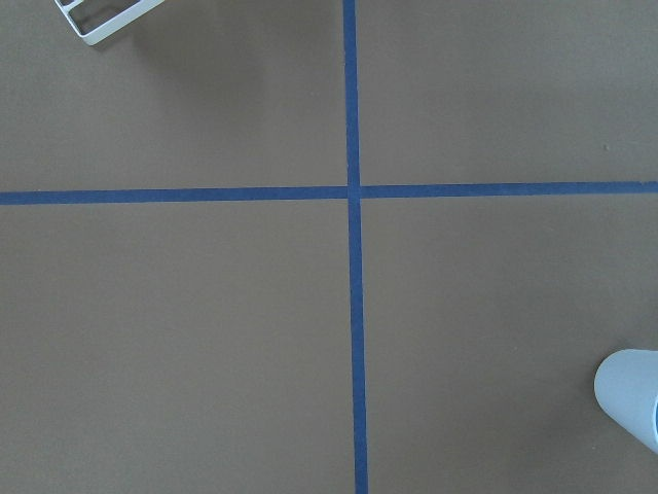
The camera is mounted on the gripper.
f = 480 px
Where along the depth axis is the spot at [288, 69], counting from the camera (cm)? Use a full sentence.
Measured from the camera, the spot at [288, 69] is 37.9 cm away.
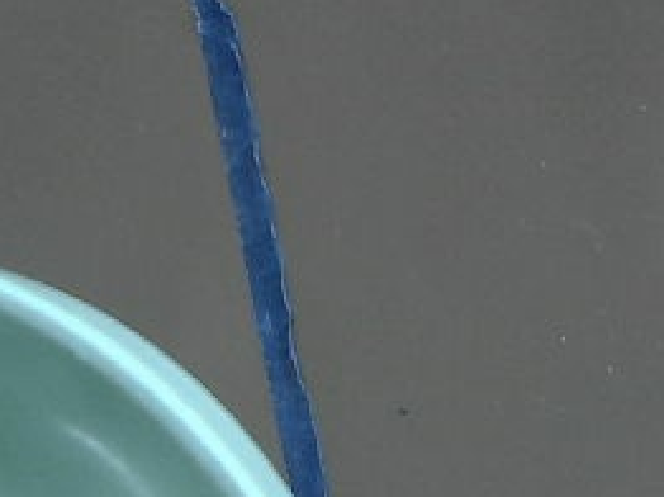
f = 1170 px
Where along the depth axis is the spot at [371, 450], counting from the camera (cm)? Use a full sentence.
Measured from the camera, the spot at [371, 450] is 30.1 cm away.
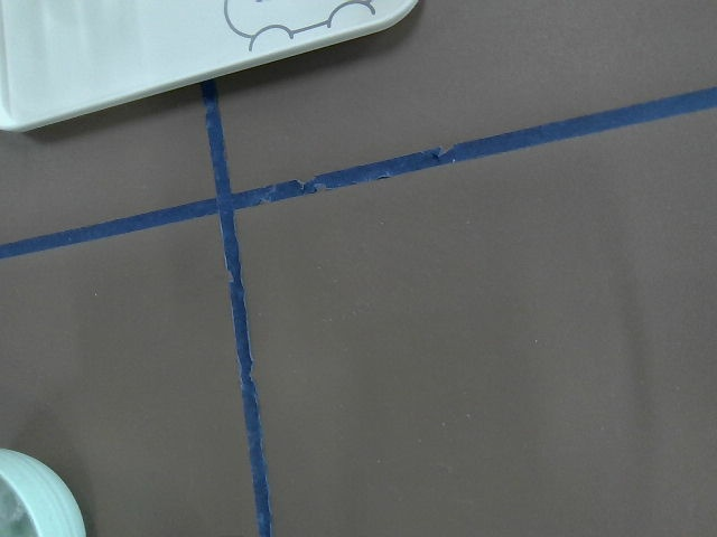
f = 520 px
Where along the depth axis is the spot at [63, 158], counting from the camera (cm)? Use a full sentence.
Measured from the camera, the spot at [63, 158] is 34.8 cm away.
